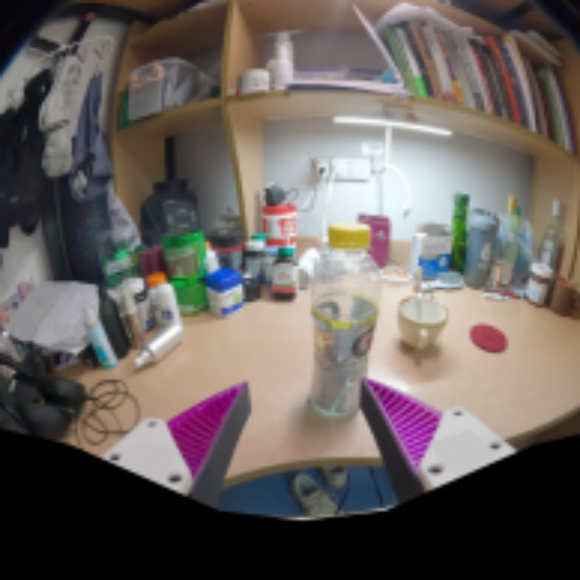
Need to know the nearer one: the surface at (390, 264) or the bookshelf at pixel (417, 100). the bookshelf at pixel (417, 100)
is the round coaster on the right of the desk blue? No, the round coaster is red.
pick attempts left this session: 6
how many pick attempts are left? 6 pick attempts
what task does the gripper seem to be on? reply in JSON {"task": "grasping the clear plastic bottle on the desk"}
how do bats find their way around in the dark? Most bats use echolocation, making high-pitched calls and listening for the echoes.
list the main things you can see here There's a desk with a clear bottle, a cup, a round coaster, assorted jars and bottles, headphones with a cable, papers, shelves of books, hanging clothes and a pair of shoes below.
